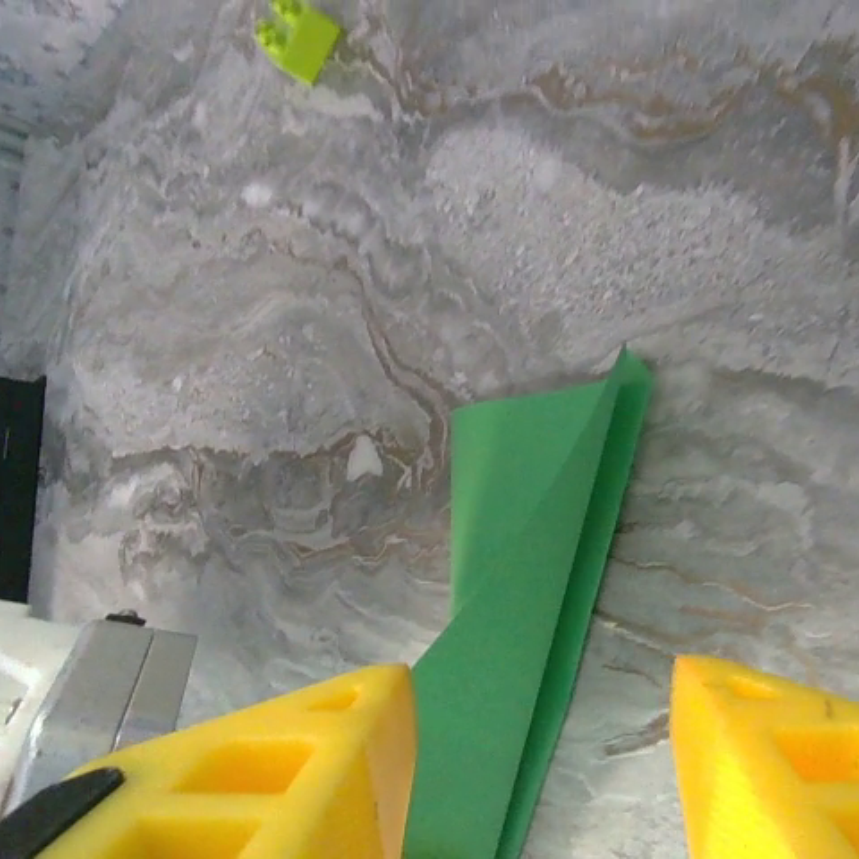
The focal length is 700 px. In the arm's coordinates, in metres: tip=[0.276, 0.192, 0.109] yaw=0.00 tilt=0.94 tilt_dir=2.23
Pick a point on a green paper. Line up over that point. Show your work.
Green paper: pixel (543, 464)
Where the gripper would land: (800, 652)
Gap right in the picture ≈ -0.071 m
Gap up in the picture ≈ 0.054 m
Picture right, in the arm's axes = (cos(yaw), sin(yaw)) = (cos(0.00), sin(0.00)) = (1.000, 0.000)
Picture up, in the arm's axes = (-sin(yaw), cos(yaw)) = (0.000, 1.000)
Move = gap right * picture right + gap up * picture up = -0.071 * (1.000, 0.000) + 0.054 * (0.000, 1.000) = (-0.071, 0.054) m
Goal = tip + move = (0.276, 0.192) + (-0.071, 0.054) = (0.205, 0.246) m
Distance to move = sqrt((-0.071)^2 + 0.054^2) = 0.089 m
Lined up to begin with (within 0.02 m)? 0.089 >= 0.02, so no
